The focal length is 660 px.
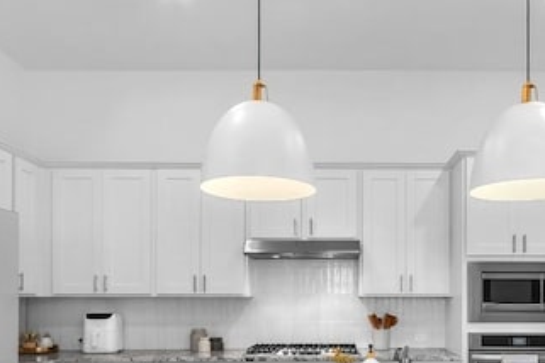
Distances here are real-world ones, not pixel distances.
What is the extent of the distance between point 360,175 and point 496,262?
1.19m

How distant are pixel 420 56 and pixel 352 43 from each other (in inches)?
22.4

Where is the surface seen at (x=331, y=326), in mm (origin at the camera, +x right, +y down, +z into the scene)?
(470, 1148, 5081)

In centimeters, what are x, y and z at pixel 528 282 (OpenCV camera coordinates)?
(179, 70, 436)

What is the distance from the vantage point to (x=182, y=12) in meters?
4.20

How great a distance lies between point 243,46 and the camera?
473 cm

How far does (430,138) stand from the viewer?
201 inches

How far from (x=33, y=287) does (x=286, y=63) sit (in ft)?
8.05

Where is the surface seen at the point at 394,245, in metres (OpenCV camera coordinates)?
(0.92, 0.48, 4.82)

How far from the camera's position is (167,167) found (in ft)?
16.6

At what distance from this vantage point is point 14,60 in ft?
17.2

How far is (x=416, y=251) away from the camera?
480 cm

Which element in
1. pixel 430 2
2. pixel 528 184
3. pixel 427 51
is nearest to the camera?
pixel 528 184

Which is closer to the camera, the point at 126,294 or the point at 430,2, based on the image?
the point at 430,2

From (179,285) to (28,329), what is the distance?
132 centimetres

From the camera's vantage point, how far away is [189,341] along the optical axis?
16.9ft

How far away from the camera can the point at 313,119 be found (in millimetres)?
5207

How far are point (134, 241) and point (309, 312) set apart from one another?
143cm

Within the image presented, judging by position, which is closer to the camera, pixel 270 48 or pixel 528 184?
pixel 528 184

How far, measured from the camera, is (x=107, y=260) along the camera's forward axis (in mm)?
4991

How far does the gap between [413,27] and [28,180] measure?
2.85 metres

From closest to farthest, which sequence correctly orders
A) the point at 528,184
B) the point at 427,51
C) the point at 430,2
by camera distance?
the point at 528,184 < the point at 430,2 < the point at 427,51
